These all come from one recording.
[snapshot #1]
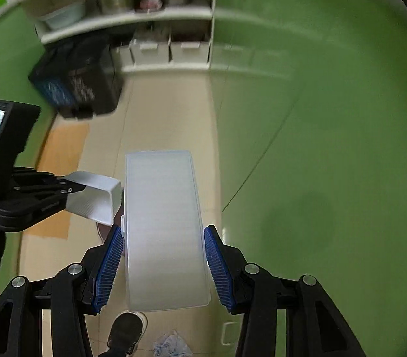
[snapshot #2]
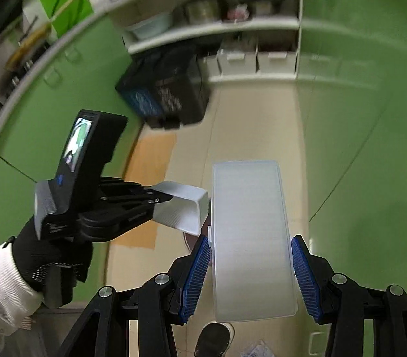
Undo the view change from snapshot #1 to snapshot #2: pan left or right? right
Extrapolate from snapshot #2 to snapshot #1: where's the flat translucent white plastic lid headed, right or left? left
